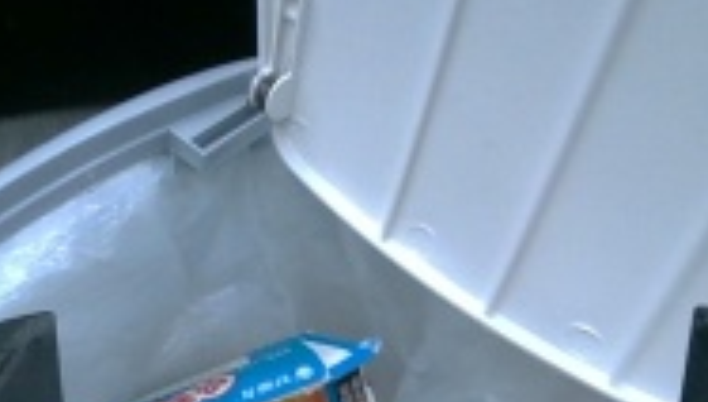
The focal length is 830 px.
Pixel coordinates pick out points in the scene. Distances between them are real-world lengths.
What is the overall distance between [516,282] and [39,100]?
4.788 feet

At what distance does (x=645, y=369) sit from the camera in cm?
18.1

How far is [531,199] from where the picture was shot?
7.21 inches

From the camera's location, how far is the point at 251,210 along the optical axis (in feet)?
0.76

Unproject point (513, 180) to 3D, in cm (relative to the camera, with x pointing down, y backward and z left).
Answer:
(-0.4, -18.5, -3.4)

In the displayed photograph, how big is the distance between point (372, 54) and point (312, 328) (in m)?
0.10

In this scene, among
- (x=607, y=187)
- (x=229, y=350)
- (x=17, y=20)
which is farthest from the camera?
(x=17, y=20)

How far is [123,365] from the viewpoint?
21.6 centimetres

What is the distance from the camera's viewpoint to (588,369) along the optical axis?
0.618 ft

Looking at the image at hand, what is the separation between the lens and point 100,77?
151.5cm

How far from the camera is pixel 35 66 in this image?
1.45m

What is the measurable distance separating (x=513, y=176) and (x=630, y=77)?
3.4cm

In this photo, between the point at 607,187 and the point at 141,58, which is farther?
the point at 141,58

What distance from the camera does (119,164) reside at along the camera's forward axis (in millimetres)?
194

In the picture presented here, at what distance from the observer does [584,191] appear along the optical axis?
0.575 feet

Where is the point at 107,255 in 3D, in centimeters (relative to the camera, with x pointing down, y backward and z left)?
(1.3, -19.4, 5.9)

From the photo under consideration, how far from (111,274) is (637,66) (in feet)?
0.41

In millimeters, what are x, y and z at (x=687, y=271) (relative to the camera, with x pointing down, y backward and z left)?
(14, -167, -66)

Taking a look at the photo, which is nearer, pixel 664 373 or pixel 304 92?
pixel 664 373

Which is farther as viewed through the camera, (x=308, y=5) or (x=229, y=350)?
(x=229, y=350)

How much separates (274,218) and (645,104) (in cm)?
11.1

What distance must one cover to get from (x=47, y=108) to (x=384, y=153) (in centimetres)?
144.6

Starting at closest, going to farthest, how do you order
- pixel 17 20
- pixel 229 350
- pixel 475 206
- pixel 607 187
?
pixel 607 187
pixel 475 206
pixel 229 350
pixel 17 20
